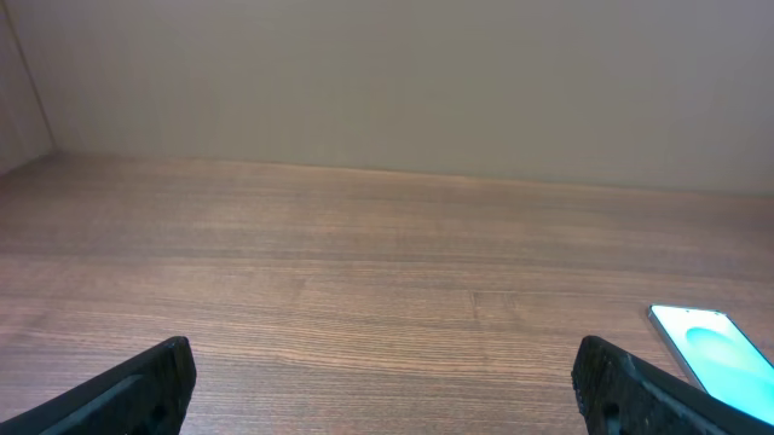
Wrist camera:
TCP correction for the phone (m): right: 0.278 and down: 0.176
camera depth of the phone (m): 0.316
